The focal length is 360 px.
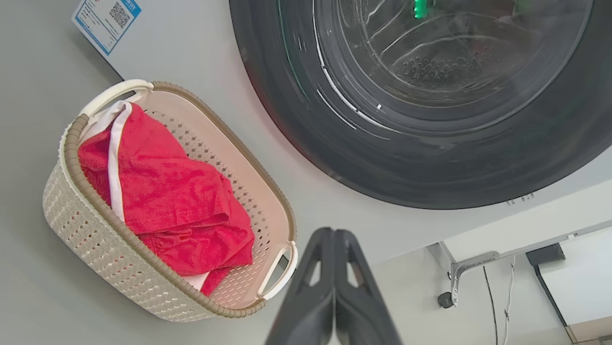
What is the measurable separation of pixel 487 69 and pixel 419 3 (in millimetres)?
112

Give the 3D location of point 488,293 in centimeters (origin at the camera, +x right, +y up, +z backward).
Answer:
(91.3, -60.6, -170.6)

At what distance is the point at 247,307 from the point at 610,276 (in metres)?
3.615

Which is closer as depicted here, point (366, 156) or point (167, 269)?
point (167, 269)

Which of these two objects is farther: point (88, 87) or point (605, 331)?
point (605, 331)

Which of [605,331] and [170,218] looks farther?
[605,331]

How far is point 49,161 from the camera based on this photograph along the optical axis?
0.453 metres

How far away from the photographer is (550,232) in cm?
106.5

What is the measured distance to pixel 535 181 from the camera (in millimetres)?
387

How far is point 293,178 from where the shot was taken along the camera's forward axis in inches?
21.48

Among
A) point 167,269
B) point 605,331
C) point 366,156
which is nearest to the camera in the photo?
point 167,269

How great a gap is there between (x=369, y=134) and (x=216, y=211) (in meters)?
0.213

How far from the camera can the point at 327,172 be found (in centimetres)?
47.4

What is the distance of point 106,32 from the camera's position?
52.9 centimetres

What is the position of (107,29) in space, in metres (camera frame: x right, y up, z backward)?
(-0.275, 0.198, -0.526)

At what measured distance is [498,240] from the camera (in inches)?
45.35

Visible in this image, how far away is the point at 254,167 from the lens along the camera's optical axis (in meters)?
0.529

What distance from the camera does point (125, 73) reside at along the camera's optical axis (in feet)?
1.818

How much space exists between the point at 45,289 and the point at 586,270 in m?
3.709

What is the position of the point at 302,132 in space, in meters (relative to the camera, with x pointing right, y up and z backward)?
(-0.003, 0.049, -0.459)

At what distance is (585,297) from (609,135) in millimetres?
3561

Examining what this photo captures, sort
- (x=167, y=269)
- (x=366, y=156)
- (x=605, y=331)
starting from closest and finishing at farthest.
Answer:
(x=167, y=269), (x=366, y=156), (x=605, y=331)

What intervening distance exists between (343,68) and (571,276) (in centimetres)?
352.0
